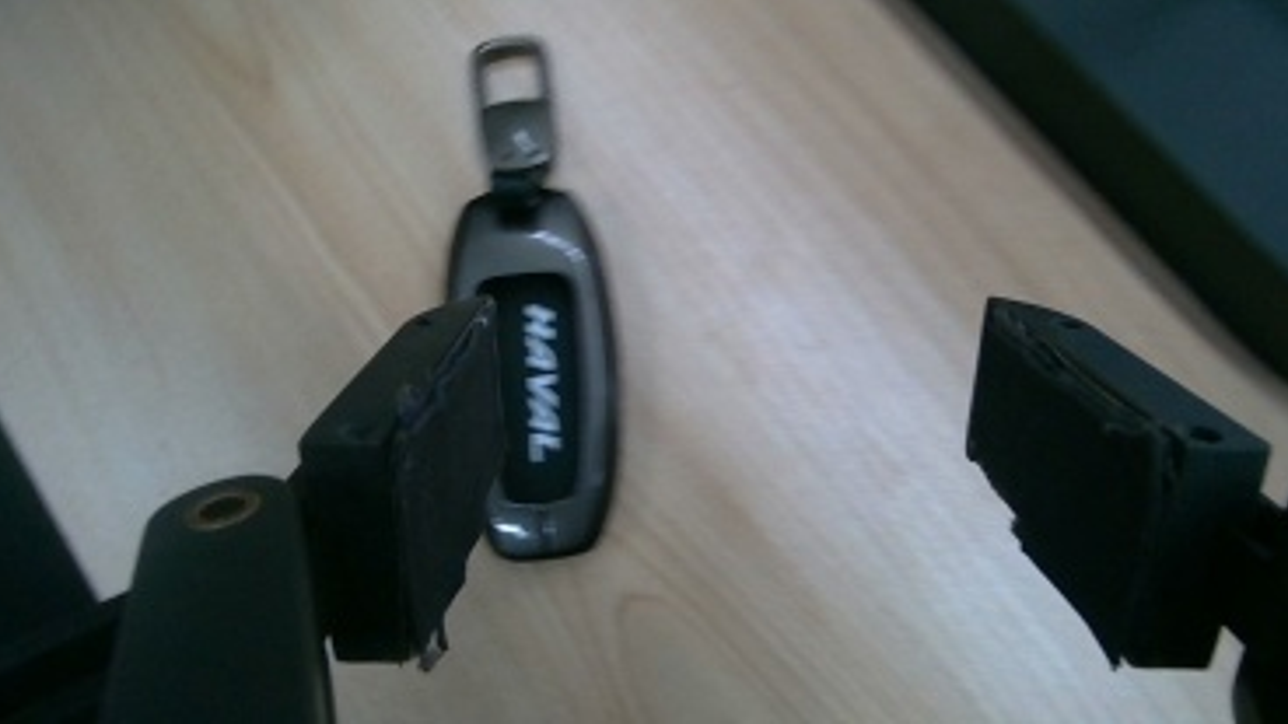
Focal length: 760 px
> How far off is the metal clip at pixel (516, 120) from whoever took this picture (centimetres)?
20.6
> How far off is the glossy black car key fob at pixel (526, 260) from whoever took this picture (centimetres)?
18.3
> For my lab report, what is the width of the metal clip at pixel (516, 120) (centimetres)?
1.9
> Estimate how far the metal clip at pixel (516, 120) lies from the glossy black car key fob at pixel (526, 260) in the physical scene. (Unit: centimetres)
4.6
